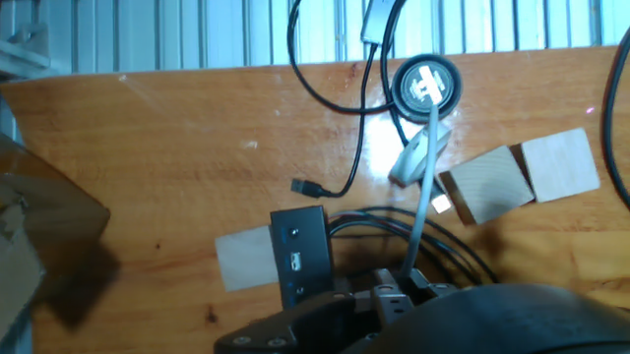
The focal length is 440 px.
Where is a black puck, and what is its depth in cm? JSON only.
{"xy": [427, 80], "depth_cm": 39.0}
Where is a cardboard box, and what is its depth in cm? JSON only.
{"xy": [53, 217], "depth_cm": 36.6}
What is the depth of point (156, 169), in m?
0.44
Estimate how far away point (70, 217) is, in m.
0.39
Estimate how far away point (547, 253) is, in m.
0.40
